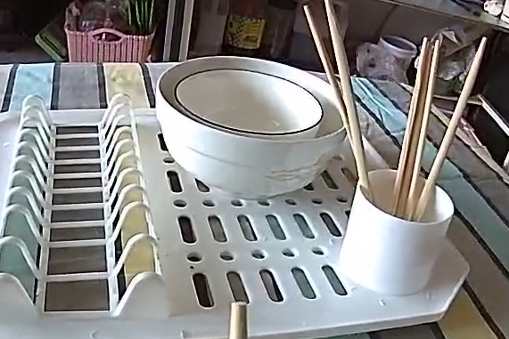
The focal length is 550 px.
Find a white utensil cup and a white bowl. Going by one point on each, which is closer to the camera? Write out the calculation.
White utensil cup: pixel (388, 255), depth ≈ 34.4 cm
White bowl: pixel (240, 164), depth ≈ 37.9 cm
Compare the depths: 34.4 < 37.9
Closer: white utensil cup
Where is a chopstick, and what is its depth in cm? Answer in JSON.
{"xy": [432, 175], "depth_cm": 36.6}
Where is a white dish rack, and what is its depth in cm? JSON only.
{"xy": [61, 231], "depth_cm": 37.1}
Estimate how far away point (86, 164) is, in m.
0.444
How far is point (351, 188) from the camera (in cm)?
47.3
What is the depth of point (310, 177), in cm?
41.3
